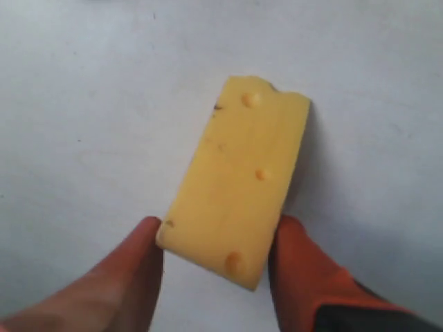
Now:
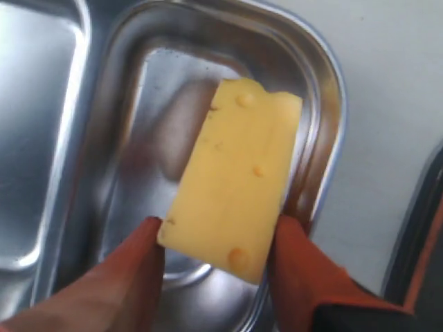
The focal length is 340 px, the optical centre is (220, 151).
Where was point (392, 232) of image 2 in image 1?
out of view
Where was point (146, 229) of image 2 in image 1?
on the gripper
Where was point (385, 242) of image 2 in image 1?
out of view
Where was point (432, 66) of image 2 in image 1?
out of view
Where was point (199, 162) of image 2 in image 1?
moved
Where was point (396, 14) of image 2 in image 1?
out of view
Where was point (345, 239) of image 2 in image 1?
out of view
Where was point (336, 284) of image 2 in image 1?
on the gripper
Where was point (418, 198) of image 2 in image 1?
out of view
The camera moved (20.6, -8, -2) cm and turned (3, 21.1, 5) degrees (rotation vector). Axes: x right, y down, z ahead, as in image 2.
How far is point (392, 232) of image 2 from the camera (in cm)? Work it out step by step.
Match in image 1: out of view, so can't triangulate
Estimated depth: about 20.7 cm
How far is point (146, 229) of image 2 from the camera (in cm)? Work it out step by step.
Match in image 1: it moves with the camera, so can't triangulate
Estimated depth: about 10.5 cm
